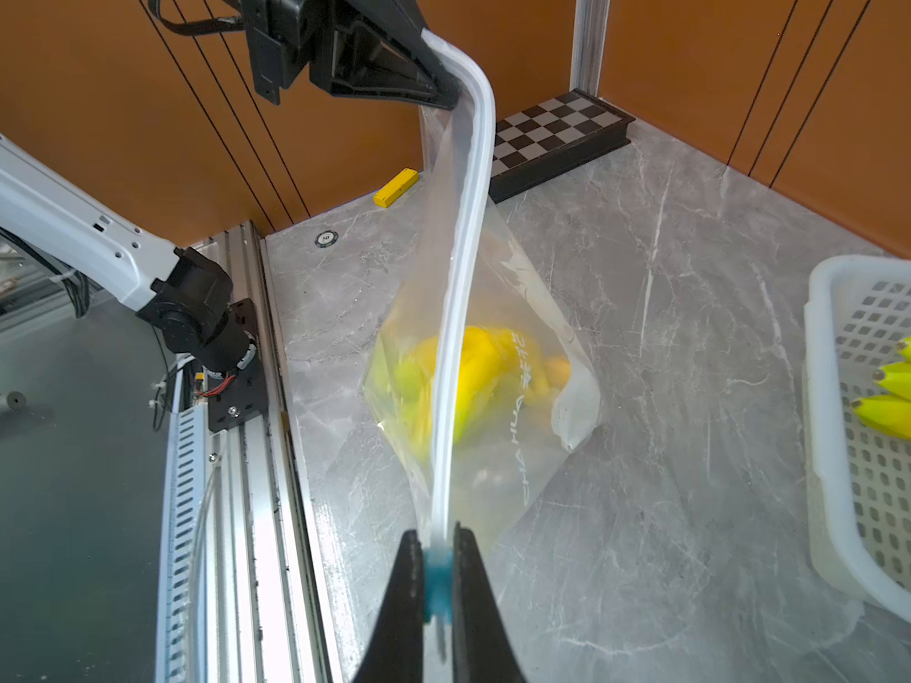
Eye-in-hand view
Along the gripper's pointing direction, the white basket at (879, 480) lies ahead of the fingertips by 17.1 cm.
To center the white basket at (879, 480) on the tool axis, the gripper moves 35.8 cm right and 15.3 cm down.
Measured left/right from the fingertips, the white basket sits 35.8 cm right.
